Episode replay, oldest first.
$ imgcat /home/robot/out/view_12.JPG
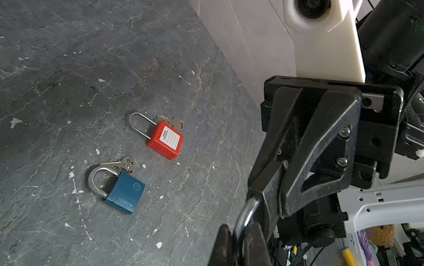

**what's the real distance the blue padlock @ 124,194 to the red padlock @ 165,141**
91mm.

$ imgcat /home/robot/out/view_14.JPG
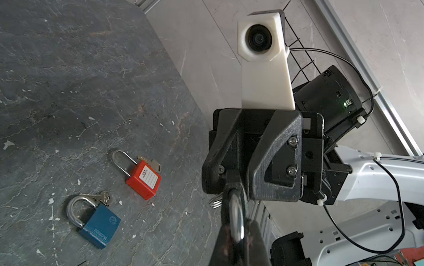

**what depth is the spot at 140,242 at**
345mm.

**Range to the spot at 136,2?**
753mm.

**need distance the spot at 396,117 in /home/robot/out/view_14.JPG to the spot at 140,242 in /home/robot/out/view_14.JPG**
672mm.

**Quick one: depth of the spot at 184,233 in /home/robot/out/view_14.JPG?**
419mm.

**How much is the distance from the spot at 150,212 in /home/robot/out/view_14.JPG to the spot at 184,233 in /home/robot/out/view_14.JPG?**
78mm.

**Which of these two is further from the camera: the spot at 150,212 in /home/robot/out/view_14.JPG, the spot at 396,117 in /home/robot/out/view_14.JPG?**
The spot at 396,117 in /home/robot/out/view_14.JPG.

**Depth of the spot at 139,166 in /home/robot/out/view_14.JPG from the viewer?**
382mm.

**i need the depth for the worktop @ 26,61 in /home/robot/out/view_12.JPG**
284mm.

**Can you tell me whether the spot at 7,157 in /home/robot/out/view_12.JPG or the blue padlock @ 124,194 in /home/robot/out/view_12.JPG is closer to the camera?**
The spot at 7,157 in /home/robot/out/view_12.JPG.

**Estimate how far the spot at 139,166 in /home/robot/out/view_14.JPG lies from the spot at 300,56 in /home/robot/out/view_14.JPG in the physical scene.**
532mm.

